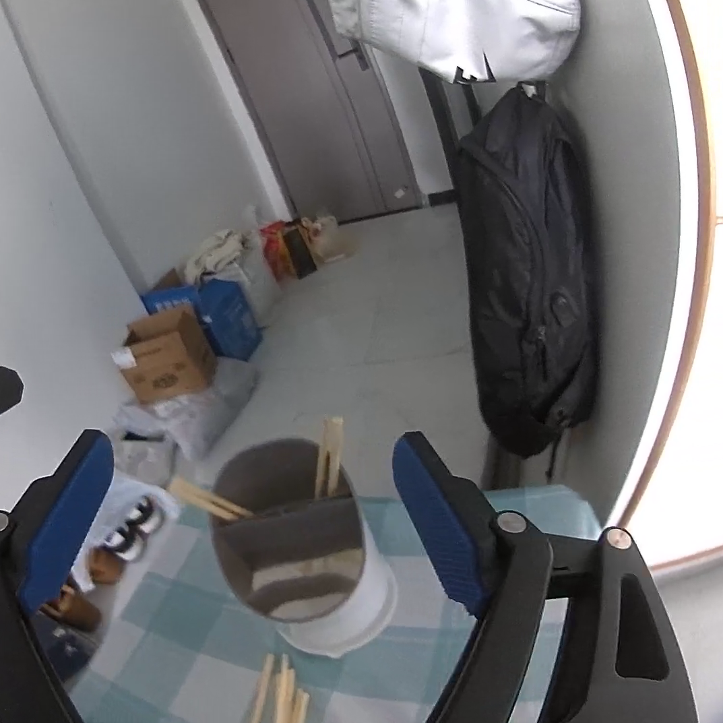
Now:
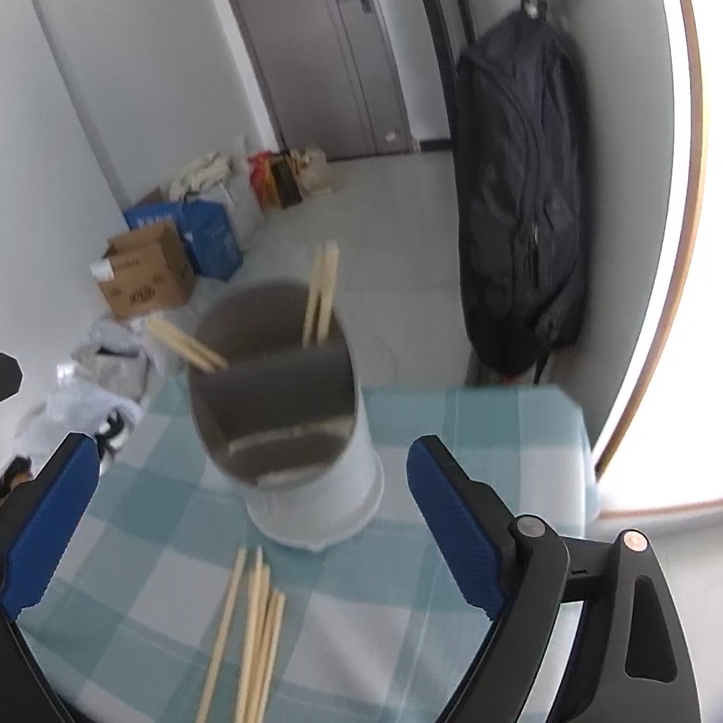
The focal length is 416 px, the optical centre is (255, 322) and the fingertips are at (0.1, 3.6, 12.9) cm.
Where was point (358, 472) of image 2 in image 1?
[372, 593]
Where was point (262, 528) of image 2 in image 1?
[287, 639]
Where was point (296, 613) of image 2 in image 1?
[318, 710]
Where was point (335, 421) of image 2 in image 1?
[347, 558]
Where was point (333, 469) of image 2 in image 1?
[348, 601]
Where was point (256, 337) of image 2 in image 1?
[271, 493]
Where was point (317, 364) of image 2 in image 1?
[328, 512]
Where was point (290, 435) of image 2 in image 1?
[307, 572]
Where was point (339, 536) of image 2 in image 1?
[356, 644]
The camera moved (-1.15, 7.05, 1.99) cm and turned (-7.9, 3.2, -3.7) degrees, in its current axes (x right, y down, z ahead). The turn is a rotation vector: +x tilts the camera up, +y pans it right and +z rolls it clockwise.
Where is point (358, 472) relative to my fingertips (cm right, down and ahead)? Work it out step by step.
Match in image 1: (372, 593)
Lens distortion: too large to triangulate
Depth ≈ 25.6 cm
Right of the camera ≈ 6.8 cm
Down from the camera ≈ 9.8 cm
From the fingertips = (right, down, depth) - fingertips = (6.8, 9.8, 25.6) - (0.1, 3.6, 12.9) = (6.7, 6.2, 12.7) cm
Is that point where the fingertips would close? no
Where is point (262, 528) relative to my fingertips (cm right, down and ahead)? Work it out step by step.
Match in image 1: (287, 639)
Lens distortion: too large to triangulate
Depth ≈ 29.8 cm
Right of the camera ≈ 0.5 cm
Down from the camera ≈ 16.1 cm
From the fingertips = (right, down, depth) - fingertips = (0.5, 16.1, 29.8) - (0.1, 3.6, 12.9) = (0.4, 12.5, 16.9) cm
Is that point where the fingertips would close? no
